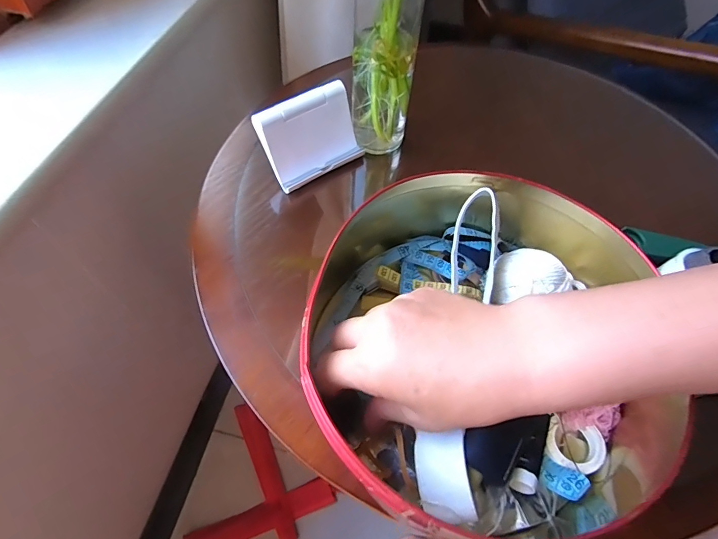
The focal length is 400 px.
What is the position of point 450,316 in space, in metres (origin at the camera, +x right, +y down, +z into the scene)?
(0.045, 0.023, 0.195)

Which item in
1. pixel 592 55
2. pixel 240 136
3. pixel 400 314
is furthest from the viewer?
pixel 592 55

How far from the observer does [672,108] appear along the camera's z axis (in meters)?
0.686

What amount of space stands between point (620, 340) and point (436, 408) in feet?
0.263

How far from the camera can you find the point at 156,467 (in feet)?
2.210

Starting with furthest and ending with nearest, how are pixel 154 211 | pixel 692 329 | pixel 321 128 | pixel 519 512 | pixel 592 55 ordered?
pixel 592 55 → pixel 154 211 → pixel 321 128 → pixel 519 512 → pixel 692 329

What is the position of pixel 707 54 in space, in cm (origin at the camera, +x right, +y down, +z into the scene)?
(47.0, -28.9, 55.4)

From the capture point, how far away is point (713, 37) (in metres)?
0.700

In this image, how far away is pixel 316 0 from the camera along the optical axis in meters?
0.589

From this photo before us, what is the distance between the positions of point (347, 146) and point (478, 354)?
0.982 ft

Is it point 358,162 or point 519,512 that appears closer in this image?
point 519,512

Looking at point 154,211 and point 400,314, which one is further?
point 154,211

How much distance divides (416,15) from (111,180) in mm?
369

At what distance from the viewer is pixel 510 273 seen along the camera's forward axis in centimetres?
27.1

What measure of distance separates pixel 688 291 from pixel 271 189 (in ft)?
1.107

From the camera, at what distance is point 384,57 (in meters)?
0.349

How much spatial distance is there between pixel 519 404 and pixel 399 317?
6.5cm

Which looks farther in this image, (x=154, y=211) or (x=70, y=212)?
(x=154, y=211)

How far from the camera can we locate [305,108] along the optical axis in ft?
1.257

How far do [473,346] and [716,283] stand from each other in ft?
0.323

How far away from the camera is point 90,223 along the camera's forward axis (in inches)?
17.36

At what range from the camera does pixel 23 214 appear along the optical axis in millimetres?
337

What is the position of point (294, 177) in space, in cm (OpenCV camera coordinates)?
(-6.3, -9.0, 39.6)
